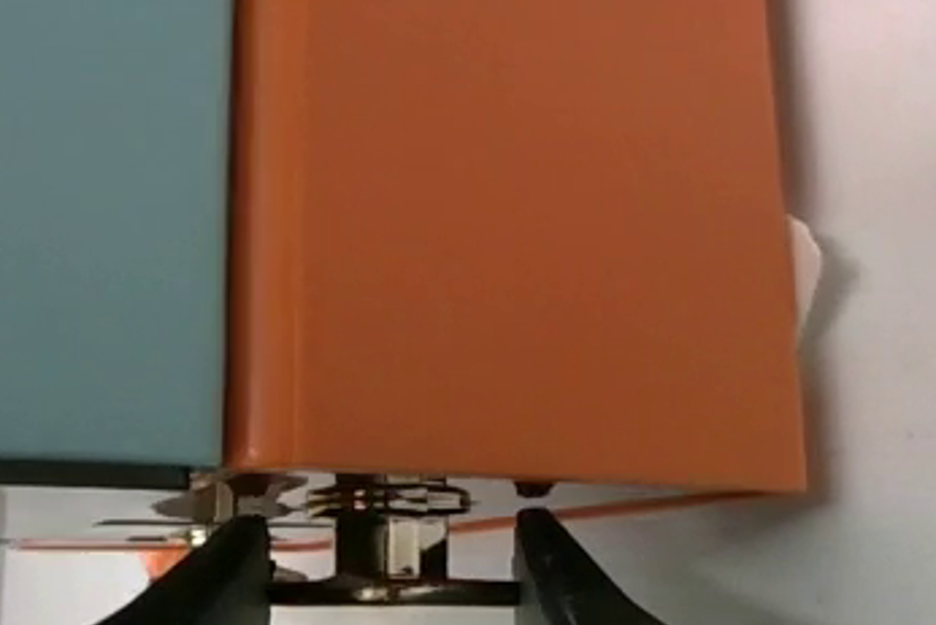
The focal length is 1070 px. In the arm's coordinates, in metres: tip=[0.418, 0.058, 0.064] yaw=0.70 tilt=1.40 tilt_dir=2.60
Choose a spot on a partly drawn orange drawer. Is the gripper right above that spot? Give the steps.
Partly drawn orange drawer: at (515, 239)
Going straight down, the gripper lands at: (395, 532)
Error right in the image ≈ 0.048 m
Error up in the image ≈ 0.021 m
Image right, in the arm's axes = (cos(yaw), sin(yaw)) = (cos(0.70), sin(0.70)) = (0.765, 0.644)
Image up, in the arm's axes = (-sin(yaw), cos(yaw)) = (-0.644, 0.765)
Move = error right × image right + error up × image up = 0.048 × (0.765, 0.644) + 0.021 × (-0.644, 0.765) = (0.023, 0.047) m
New position = tip + move = (0.418, 0.058) + (0.023, 0.047) = (0.441, 0.105) m
Distance to move = √(0.023² + 0.047²) = 0.052 m
Lined up (within 0.02 m)? 0.052 ≥ 0.02, so no
